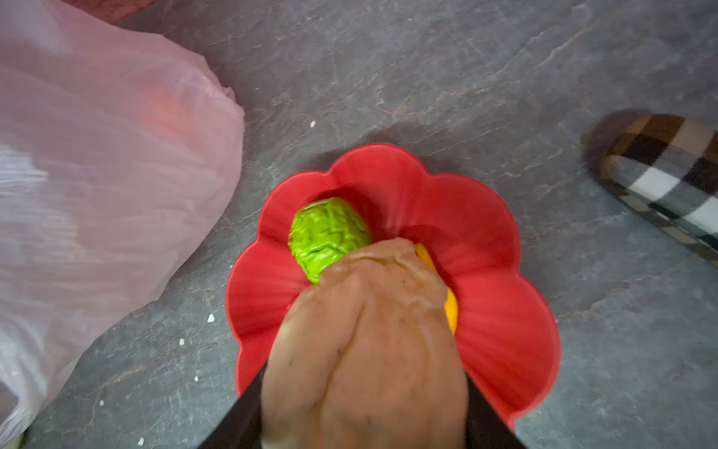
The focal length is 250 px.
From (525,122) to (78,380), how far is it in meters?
0.61

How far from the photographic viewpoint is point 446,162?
244mm

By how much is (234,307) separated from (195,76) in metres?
0.22

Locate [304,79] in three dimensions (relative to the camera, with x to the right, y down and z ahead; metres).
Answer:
(-0.061, -0.157, 0.306)

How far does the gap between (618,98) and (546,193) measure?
3.69 inches

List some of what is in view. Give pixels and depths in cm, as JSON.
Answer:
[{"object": "green fruit", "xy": [326, 233], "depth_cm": 19.5}, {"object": "red dish", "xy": [497, 311], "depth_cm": 18.9}]

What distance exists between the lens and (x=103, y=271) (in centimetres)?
18.8

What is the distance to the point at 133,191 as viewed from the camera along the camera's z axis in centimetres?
19.3

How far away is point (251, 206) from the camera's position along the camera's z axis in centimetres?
30.0

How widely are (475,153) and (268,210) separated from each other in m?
0.20

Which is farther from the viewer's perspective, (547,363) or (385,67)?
(385,67)

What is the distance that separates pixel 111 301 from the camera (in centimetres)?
20.3

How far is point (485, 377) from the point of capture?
18.6cm

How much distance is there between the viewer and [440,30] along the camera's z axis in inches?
10.47

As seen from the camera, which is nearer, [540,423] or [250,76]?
[540,423]

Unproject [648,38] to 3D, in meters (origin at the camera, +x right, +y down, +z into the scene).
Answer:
(0.247, -0.142, 0.212)

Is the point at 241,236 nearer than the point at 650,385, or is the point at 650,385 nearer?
the point at 650,385

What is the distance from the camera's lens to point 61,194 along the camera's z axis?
0.16 m
